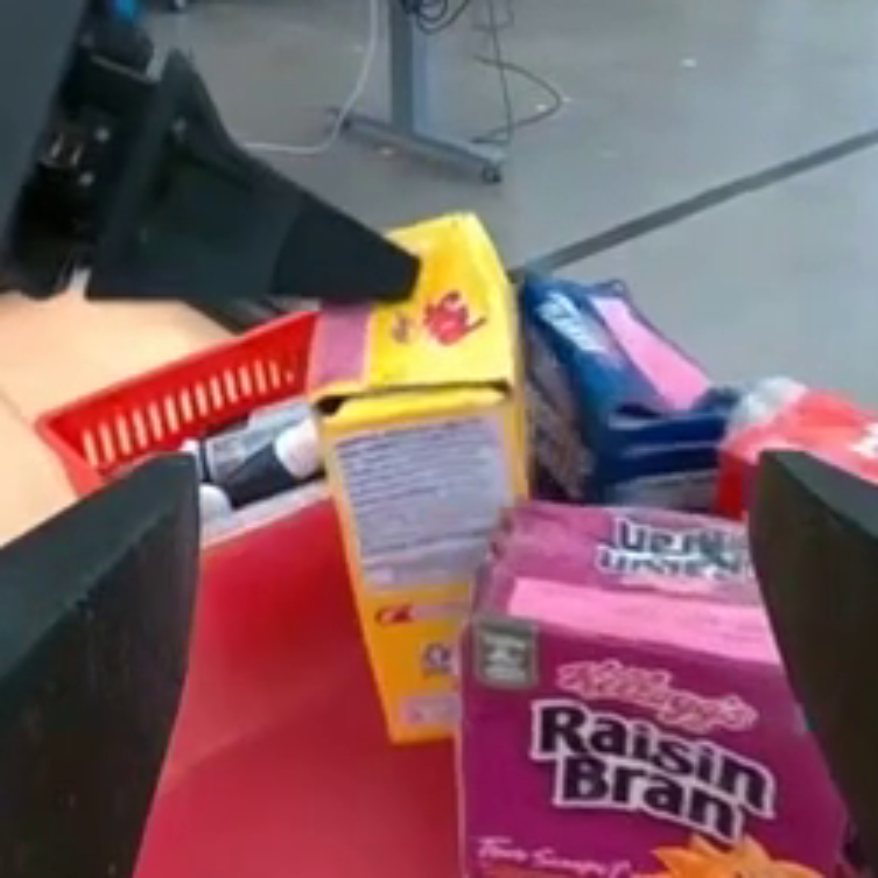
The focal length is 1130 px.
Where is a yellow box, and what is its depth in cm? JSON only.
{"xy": [414, 362], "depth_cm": 25.7}
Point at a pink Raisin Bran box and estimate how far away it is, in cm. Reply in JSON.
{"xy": [648, 799], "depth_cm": 22.7}
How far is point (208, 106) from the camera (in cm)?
25.5
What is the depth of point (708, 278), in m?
2.49
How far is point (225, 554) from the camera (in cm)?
32.5
